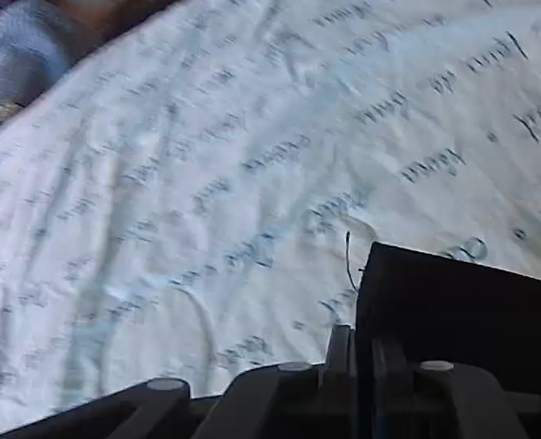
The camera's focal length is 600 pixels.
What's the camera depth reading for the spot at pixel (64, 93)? The camera is 26.6 in from the spot at pixel (64, 93).
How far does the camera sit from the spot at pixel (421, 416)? About 3.2 in from the camera.
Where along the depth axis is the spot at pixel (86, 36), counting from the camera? 44.5 in, roughly.
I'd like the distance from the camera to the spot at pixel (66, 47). Its depth is about 42.4 in.
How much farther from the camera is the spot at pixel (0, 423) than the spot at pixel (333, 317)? That's about 3.8 in.
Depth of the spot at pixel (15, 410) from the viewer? I'd say 15.7 in.
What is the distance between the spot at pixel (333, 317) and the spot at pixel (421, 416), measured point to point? Close to 8.6 in.
